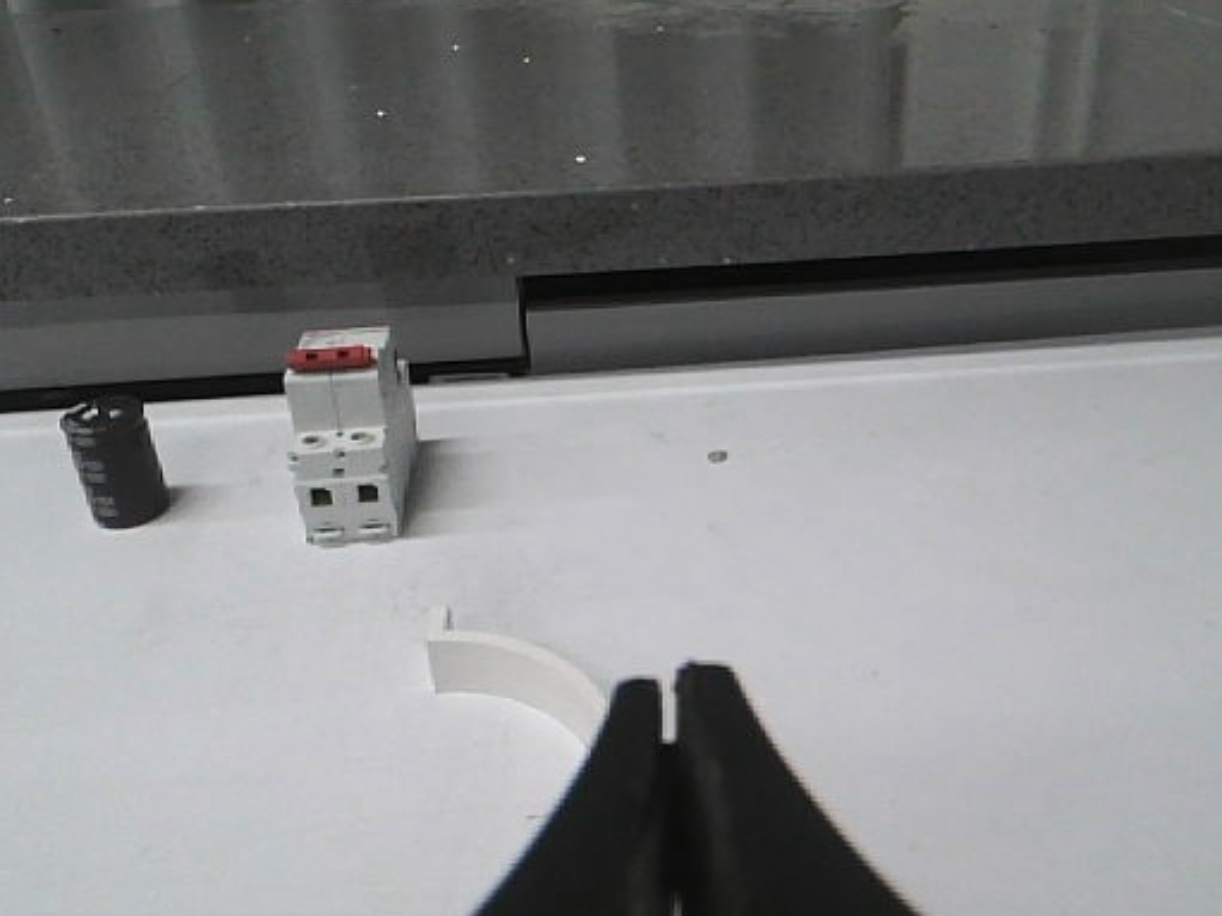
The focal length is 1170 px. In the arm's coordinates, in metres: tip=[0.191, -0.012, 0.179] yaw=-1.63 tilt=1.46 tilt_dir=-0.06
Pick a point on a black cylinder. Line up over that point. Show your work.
Black cylinder: at (104, 431)
Going straight down, the gripper lands: below the image
Error right in the image ≈ -0.224 m
Error up in the image ≈ 0.322 m
Image right, in the arm's axes = (cos(yaw), sin(yaw)) = (cos(-1.63), sin(-1.63)) = (-0.059, -0.998)
Image up, in the arm's axes = (-sin(yaw), cos(yaw)) = (0.998, -0.059)
Move = error right × image right + error up × image up = -0.224 × (-0.059, -0.998) + 0.322 × (0.998, -0.059) = (0.335, 0.205) m
Goal = tip + move = (0.191, -0.012) + (0.335, 0.205) = (0.526, 0.193) m
Distance to move = √(0.335² + 0.205²) = 0.393 m
Lined up already (within 0.02 m)? 0.393 ≥ 0.02, so no
